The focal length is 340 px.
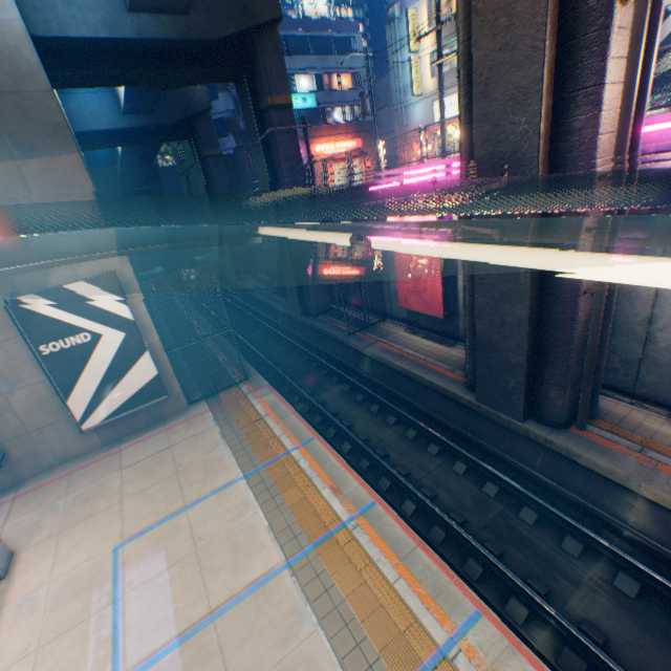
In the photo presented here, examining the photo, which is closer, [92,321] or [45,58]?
[92,321]

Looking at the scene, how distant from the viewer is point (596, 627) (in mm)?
6152

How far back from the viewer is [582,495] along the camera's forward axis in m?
8.28

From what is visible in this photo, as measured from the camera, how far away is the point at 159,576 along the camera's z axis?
285 inches

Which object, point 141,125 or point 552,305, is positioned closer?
point 552,305

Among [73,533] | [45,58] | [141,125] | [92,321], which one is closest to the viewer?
[73,533]

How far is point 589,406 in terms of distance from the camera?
8.96 meters

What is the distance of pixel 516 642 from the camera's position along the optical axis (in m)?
5.26

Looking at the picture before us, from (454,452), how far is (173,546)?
313 inches

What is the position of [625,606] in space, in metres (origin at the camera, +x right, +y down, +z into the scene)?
(5.51, 5.15, 6.38)

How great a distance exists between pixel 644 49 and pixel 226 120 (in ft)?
110

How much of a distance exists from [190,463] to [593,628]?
33.4 ft

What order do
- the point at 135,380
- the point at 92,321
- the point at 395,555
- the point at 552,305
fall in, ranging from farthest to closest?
the point at 135,380 → the point at 92,321 → the point at 552,305 → the point at 395,555

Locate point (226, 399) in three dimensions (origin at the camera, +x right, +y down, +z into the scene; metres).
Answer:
(-4.32, 2.57, 13.37)

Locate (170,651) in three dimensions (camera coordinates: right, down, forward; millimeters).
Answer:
(-2924, 5598, 5941)

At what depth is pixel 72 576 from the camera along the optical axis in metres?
7.60

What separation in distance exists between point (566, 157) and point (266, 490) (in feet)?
33.4

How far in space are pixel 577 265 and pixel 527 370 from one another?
867 centimetres

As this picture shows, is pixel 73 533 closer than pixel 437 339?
Yes

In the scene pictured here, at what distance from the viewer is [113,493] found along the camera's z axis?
974cm

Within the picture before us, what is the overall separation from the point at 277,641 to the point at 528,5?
12019 millimetres

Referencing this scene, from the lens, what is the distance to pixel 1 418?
10.3m

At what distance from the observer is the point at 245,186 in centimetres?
3047
